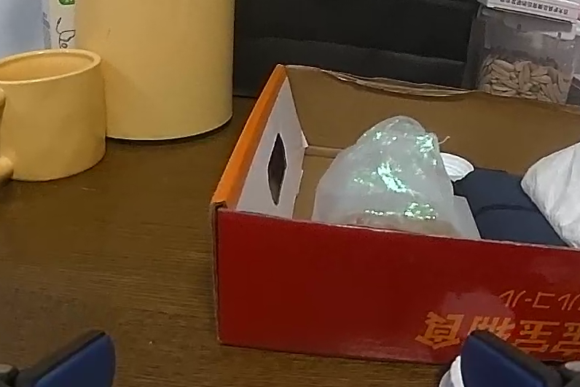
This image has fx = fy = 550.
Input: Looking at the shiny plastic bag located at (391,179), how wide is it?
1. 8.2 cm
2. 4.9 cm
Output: 2
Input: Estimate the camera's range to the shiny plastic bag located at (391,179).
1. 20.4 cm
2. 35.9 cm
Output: 1
